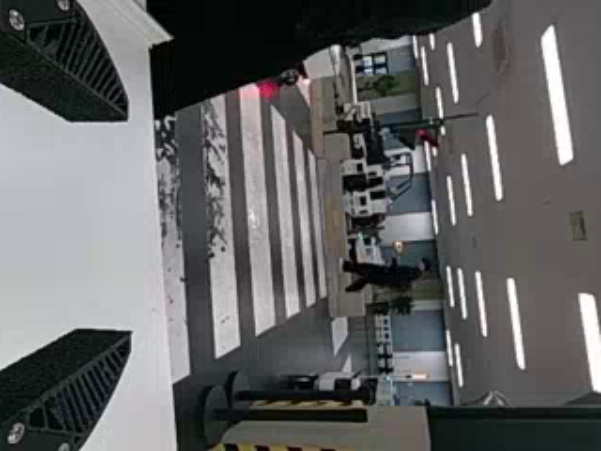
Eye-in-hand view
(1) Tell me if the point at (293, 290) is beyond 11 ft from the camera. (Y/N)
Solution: Y
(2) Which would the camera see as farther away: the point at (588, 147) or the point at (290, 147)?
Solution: the point at (290, 147)
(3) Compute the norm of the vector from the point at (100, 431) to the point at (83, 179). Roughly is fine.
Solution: about 1 ft
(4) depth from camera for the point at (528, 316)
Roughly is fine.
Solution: about 18 ft
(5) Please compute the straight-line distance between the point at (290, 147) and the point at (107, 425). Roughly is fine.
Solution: about 15 ft
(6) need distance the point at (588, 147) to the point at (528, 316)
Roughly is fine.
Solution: about 9 ft
